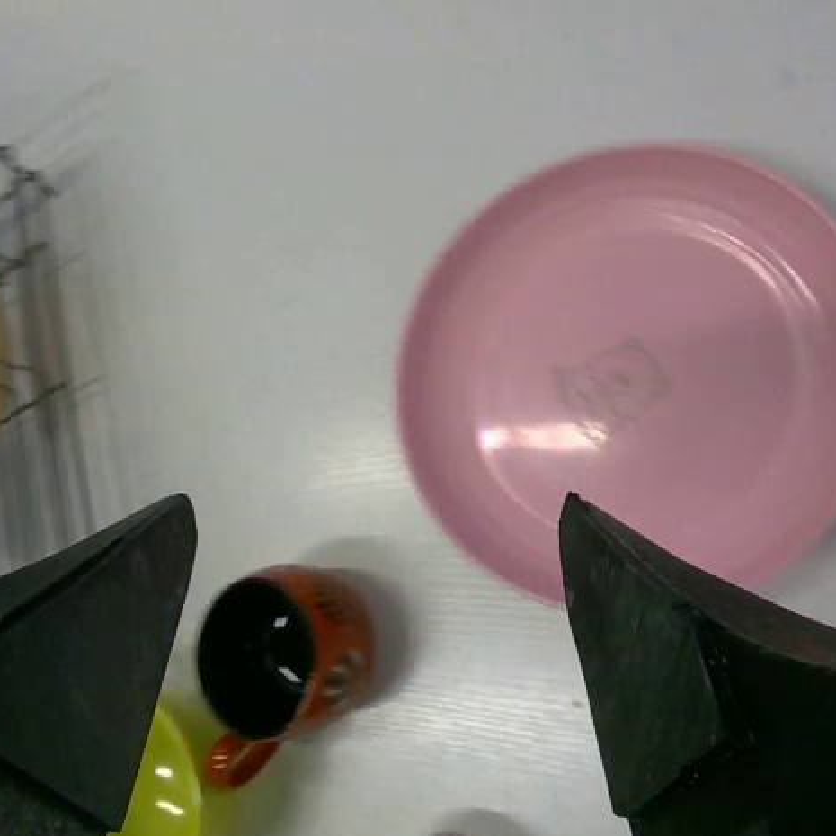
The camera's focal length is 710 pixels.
Would taping a card over the left half of the image leave the mug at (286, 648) mostly uncovered? Answer: no
Could a small leftward step, from the camera's view, help line the gripper up with the mug? Answer: yes
